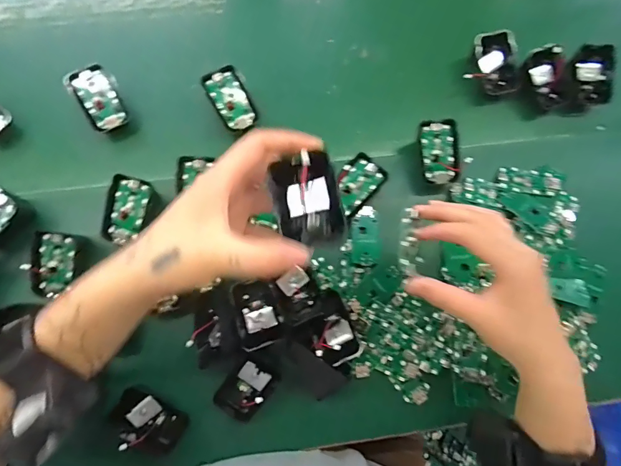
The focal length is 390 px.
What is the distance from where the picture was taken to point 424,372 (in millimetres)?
393

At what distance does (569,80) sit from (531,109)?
0.050 meters

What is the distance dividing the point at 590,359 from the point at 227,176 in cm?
42.4

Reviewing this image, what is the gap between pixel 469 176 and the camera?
441mm

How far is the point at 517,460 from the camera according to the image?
0.318 meters

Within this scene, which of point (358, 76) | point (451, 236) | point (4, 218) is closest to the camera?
point (451, 236)

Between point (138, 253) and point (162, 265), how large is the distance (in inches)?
0.82

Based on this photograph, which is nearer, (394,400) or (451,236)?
(451,236)

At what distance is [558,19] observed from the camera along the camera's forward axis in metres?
0.577

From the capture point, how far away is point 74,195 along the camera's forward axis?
0.439 metres

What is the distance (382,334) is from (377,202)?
15.3 cm

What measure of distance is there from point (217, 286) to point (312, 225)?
0.175m

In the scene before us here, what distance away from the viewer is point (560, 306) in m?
0.416

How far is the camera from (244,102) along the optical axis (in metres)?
0.434

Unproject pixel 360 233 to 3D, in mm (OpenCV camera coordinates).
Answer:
(54, 1, 420)

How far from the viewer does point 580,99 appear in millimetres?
468

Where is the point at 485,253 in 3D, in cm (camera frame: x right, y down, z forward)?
(13.1, 1.6, 29.0)

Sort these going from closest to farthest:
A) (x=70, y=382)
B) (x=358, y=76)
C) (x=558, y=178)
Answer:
(x=70, y=382), (x=558, y=178), (x=358, y=76)

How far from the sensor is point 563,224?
0.417 meters

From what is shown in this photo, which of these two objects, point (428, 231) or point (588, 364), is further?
point (588, 364)

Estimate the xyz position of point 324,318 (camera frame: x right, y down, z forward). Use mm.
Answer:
(14, 88, 398)

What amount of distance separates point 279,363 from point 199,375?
91mm

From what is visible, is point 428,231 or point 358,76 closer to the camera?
point 428,231
